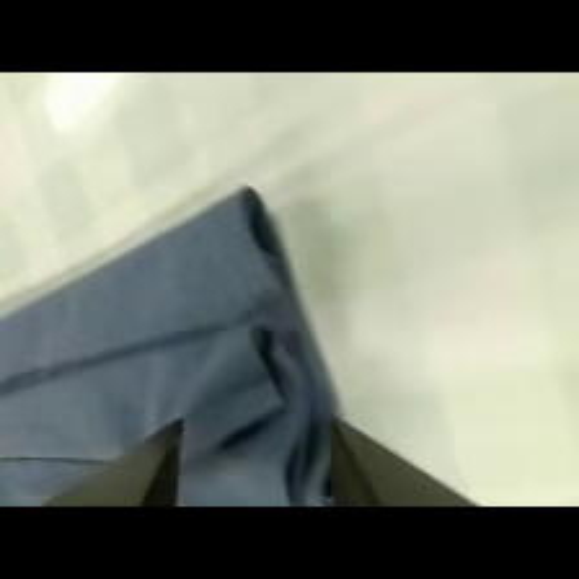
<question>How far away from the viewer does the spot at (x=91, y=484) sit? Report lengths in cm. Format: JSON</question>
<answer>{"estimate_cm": 14.0}</answer>
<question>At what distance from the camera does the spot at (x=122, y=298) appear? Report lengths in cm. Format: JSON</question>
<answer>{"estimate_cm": 30.0}</answer>
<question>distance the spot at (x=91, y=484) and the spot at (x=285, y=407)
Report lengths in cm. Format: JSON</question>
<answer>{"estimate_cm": 12.2}</answer>
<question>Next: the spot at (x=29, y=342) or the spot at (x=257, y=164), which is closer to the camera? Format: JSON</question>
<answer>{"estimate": "spot at (x=257, y=164)"}</answer>
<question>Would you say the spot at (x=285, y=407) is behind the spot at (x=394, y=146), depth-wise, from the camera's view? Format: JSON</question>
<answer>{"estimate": true}</answer>
